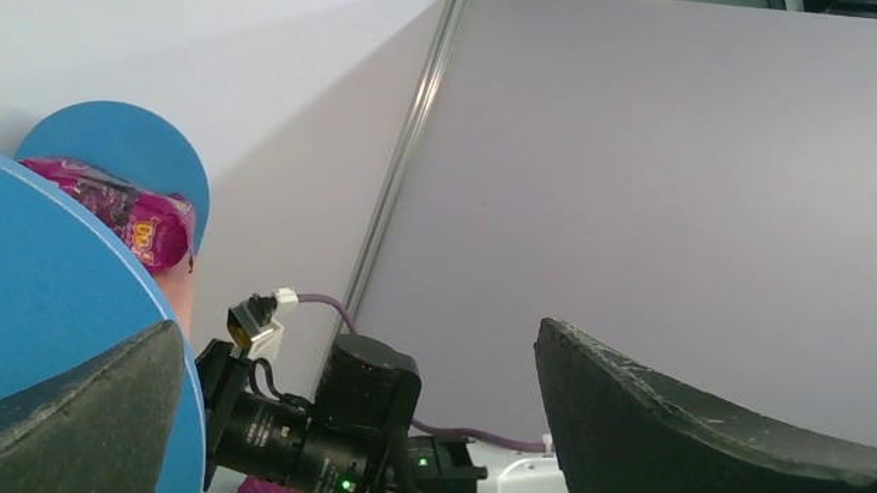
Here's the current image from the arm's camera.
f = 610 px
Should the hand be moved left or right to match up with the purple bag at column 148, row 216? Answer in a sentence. Measured against the claw, the purple bag at column 148, row 216 lies left.
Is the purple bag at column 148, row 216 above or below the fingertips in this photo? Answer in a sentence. In the photo, the purple bag at column 148, row 216 is above the fingertips.
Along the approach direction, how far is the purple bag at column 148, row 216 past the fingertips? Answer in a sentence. To be level with the purple bag at column 148, row 216, the gripper must still advance 28.1cm.
